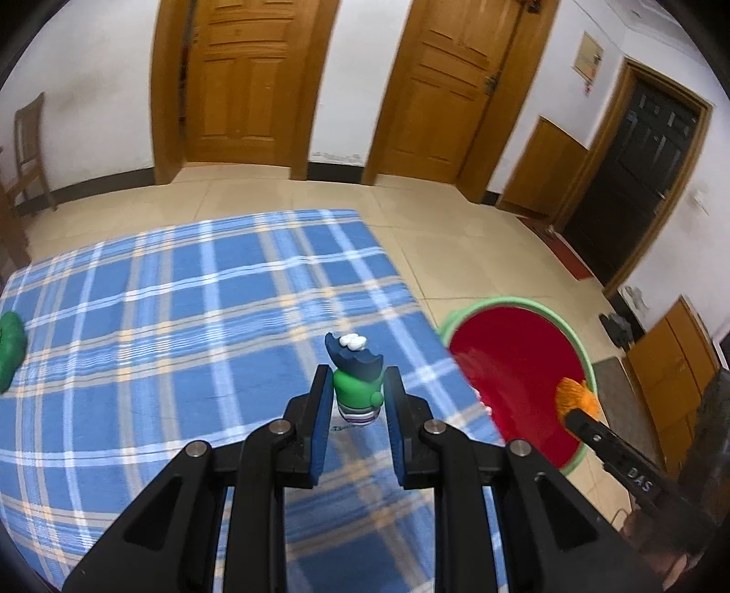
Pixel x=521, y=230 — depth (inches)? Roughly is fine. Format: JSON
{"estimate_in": 75}
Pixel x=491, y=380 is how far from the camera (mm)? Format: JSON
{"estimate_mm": 452}
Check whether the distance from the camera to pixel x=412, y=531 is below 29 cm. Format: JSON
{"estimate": true}
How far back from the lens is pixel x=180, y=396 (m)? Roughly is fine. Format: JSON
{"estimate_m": 0.16}
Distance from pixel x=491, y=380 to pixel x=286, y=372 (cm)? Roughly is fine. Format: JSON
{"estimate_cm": 40}
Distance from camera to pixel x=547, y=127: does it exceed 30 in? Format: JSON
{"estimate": true}
